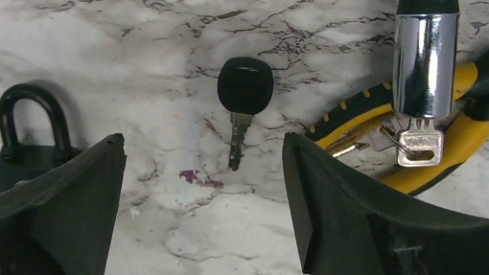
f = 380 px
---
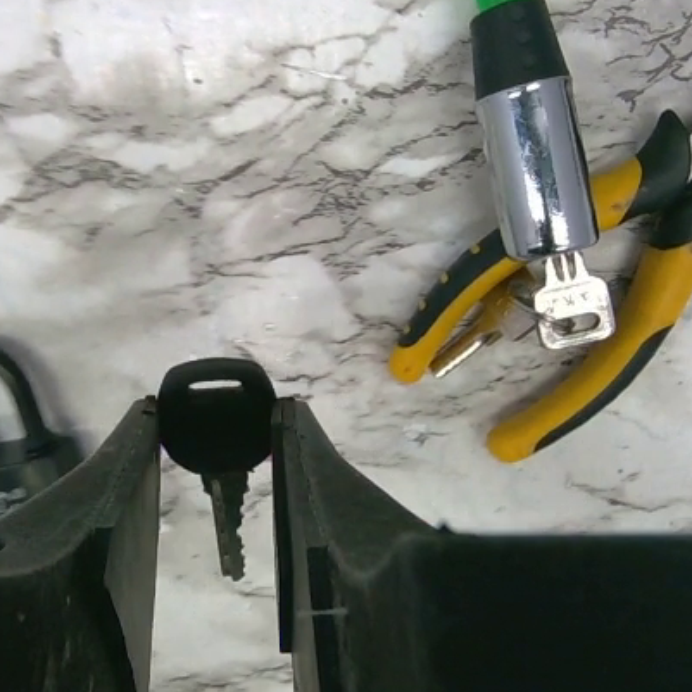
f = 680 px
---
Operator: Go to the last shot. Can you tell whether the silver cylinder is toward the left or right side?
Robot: Right
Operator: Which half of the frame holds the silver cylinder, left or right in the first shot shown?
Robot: Right
